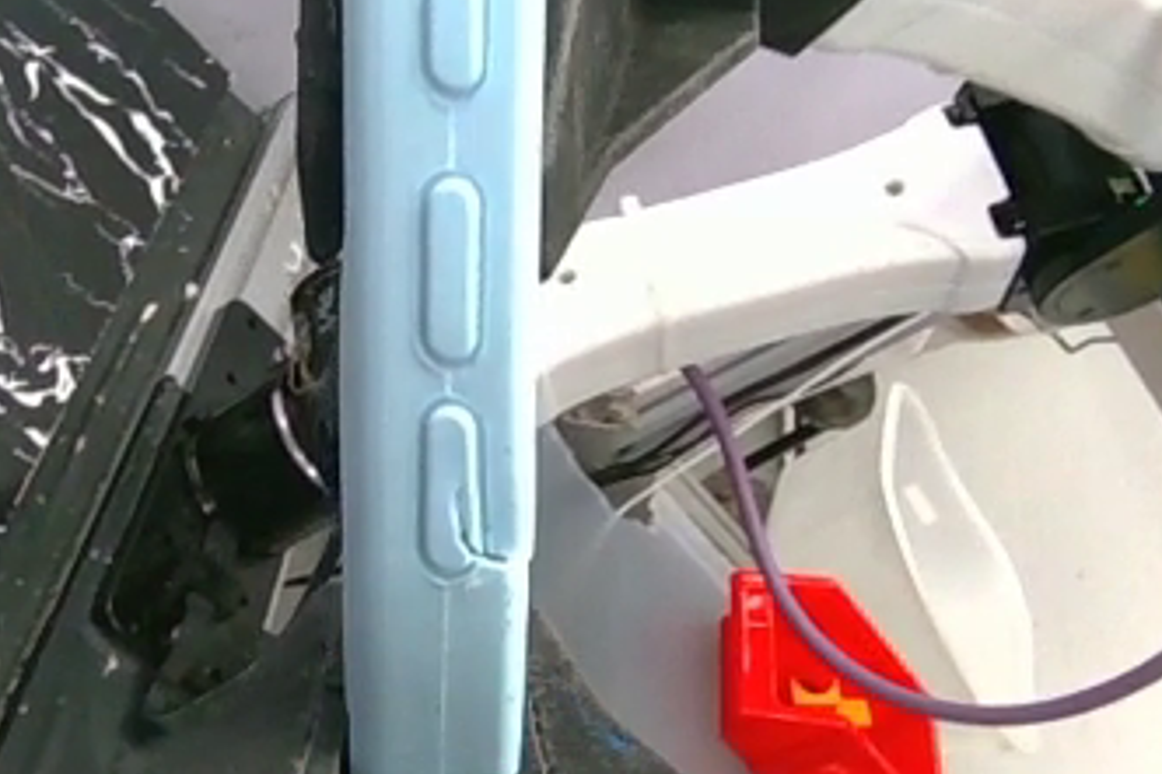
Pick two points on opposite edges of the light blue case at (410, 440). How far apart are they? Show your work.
Actual size ≈ 1.2 cm
Edge pixels: (341, 440), (533, 441)
Size in the image = sqrt((533 - 341)^2 + (441 - 440)^2) = 192 px
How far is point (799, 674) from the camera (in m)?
0.91
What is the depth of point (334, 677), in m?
0.11
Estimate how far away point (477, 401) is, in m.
0.09
